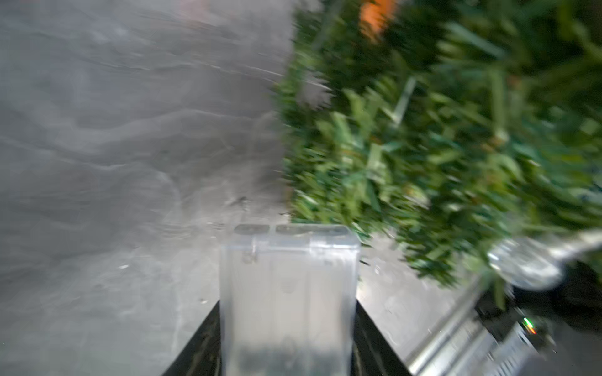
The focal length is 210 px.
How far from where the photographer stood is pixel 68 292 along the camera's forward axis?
238 millimetres

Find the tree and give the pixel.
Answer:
(423,146)

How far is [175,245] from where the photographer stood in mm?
278

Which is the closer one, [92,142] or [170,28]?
[92,142]

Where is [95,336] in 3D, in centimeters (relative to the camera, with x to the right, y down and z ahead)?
(-21.8, 15.4, 23.4)

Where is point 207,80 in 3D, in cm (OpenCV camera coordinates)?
(-14.1, -17.3, 35.5)

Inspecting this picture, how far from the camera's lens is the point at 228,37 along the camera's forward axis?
15.39 inches

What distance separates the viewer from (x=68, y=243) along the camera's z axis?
0.249m

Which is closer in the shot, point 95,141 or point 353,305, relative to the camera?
point 353,305

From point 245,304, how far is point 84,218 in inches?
12.06

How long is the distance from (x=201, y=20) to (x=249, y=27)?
8.7 centimetres

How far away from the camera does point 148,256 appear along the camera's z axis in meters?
0.267

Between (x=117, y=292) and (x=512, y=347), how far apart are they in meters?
0.631

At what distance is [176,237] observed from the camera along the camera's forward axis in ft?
0.920

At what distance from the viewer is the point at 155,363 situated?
0.242 m

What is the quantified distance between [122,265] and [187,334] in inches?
4.45

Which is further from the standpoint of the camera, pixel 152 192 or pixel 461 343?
pixel 461 343

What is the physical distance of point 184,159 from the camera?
31.0 cm
